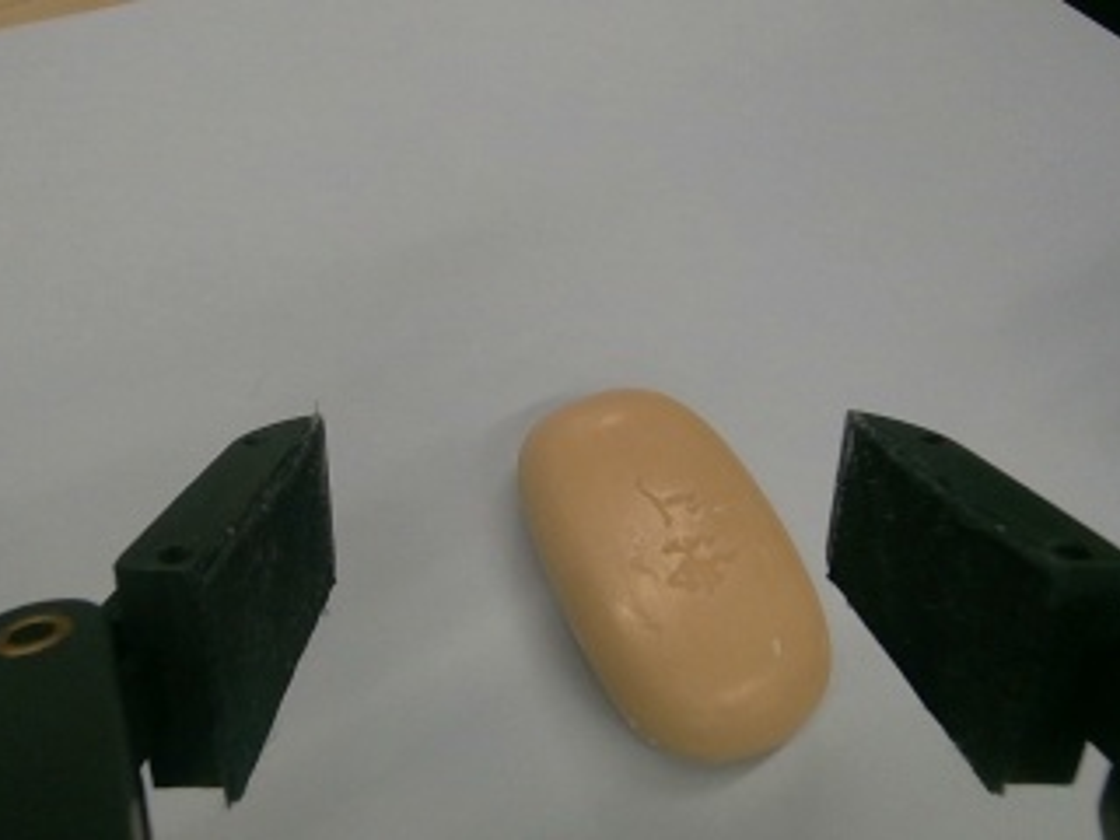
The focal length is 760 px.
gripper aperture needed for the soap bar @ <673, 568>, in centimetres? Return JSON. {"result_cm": 5.7}
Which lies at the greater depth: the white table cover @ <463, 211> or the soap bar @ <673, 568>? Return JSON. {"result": "white table cover"}
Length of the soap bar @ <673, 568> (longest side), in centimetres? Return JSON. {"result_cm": 9.0}
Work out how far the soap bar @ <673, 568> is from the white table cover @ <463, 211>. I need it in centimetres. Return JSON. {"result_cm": 14.3}
